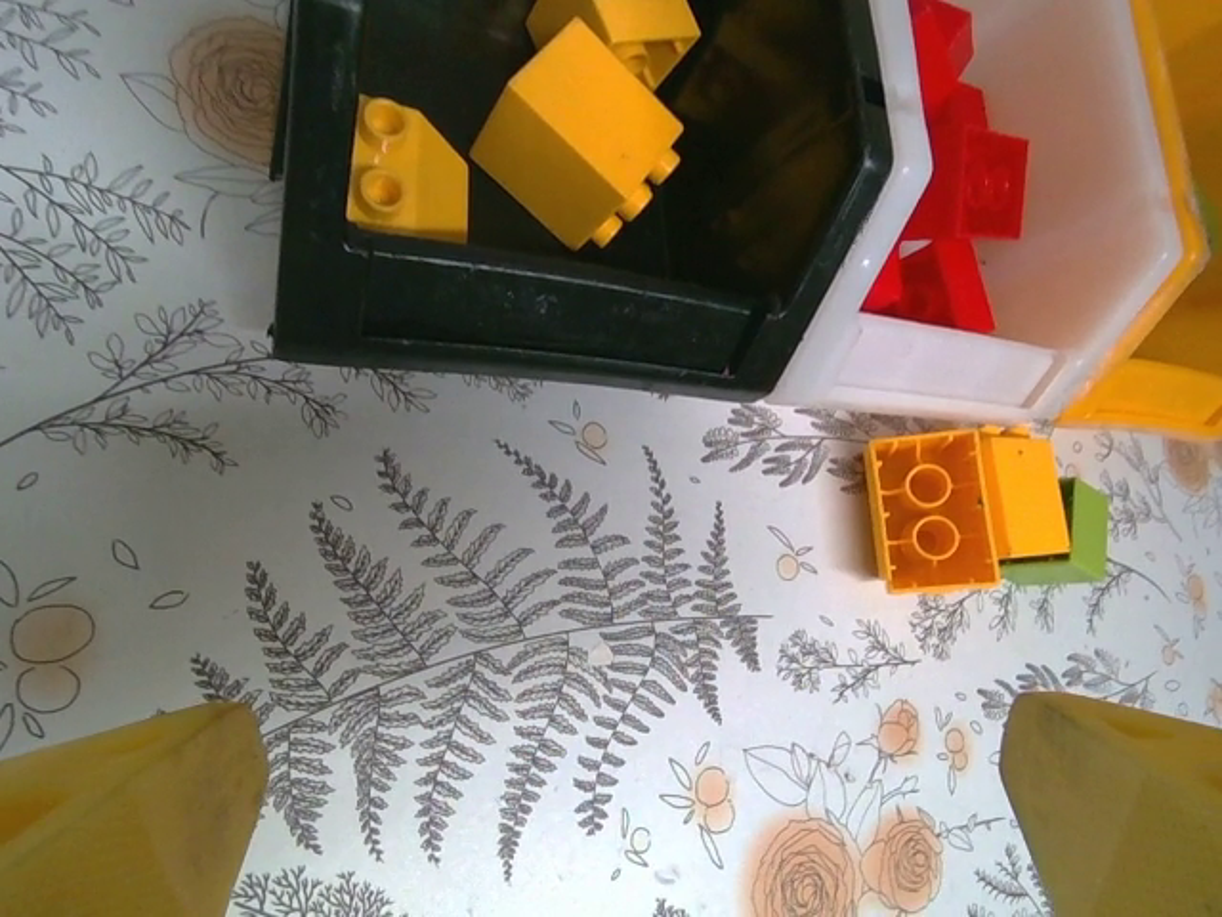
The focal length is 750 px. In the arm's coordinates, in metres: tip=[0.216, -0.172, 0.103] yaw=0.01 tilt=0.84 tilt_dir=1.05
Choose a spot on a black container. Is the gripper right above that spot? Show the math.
Black container: pixel (554, 325)
Going straight down, the gripper lands at: (435, 696)
Gap right in the picture ~ 0.011 m
Gap up in the picture ~ 0.078 m
Picture right, in the arm's axes = (cos(yaw), sin(yaw)) = (cos(0.01), sin(0.01)) = (1.000, 0.010)
Picture up, in the arm's axes = (-sin(yaw), cos(yaw)) = (-0.010, 1.000)
Move = gap right * picture right + gap up * picture up = 0.011 * (1.000, 0.010) + 0.078 * (-0.010, 1.000) = (0.010, 0.078) m
Goal = tip + move = (0.216, -0.172) + (0.010, 0.078) = (0.226, -0.094) m
Distance to move = sqrt(0.010**2 + 0.078**2) = 0.079 m
Lined up (within 0.02 m)? 0.079 >= 0.02, so no
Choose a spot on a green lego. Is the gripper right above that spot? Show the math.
Green lego: pixel (1081, 539)
Going straight down, the gripper lands at: (435, 696)
Gap right in the picture ~ 0.205 m
Gap up in the picture ~ 0.043 m
Picture right, in the arm's axes = (cos(yaw), sin(yaw)) = (cos(0.01), sin(0.01)) = (1.000, 0.010)
Picture up, in the arm's axes = (-sin(yaw), cos(yaw)) = (-0.010, 1.000)
Move = gap right * picture right + gap up * picture up = 0.205 * (1.000, 0.010) + 0.043 * (-0.010, 1.000) = (0.205, 0.045) m
Goal = tip + move = (0.216, -0.172) + (0.205, 0.045) = (0.421, -0.127) m
Distance to move = sqrt(0.205**2 + 0.045**2) = 0.210 m
Lined up (within 0.02 m)? 0.210 >= 0.02, so no
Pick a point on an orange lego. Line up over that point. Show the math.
Orange lego: pixel (932, 511)
Going straight down, the gripper lands at: (435, 696)
Gap right in the picture ~ 0.144 m
Gap up in the picture ~ 0.050 m
Picture right, in the arm's axes = (cos(yaw), sin(yaw)) = (cos(0.01), sin(0.01)) = (1.000, 0.010)
Picture up, in the arm's axes = (-sin(yaw), cos(yaw)) = (-0.010, 1.000)
Move = gap right * picture right + gap up * picture up = 0.144 * (1.000, 0.010) + 0.050 * (-0.010, 1.000) = (0.143, 0.051) m
Goal = tip + move = (0.216, -0.172) + (0.143, 0.051) = (0.359, -0.121) m
Distance to move = sqrt(0.143**2 + 0.051**2) = 0.152 m
Lined up before moving (within 0.02 m)? 0.152 >= 0.02, so no
